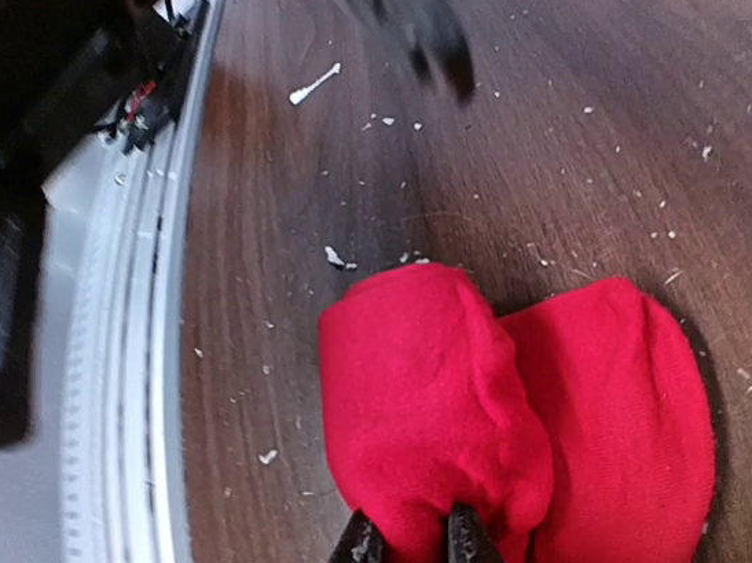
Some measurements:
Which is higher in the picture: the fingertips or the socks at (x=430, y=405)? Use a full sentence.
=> In the picture, the socks at (x=430, y=405) appears higher than the fingertips.
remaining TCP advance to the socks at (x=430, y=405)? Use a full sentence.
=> Looking down the gripper's axis, the fingertips are behind the socks at (x=430, y=405) by 0.7 centimetres.
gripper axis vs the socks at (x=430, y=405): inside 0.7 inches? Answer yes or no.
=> No.
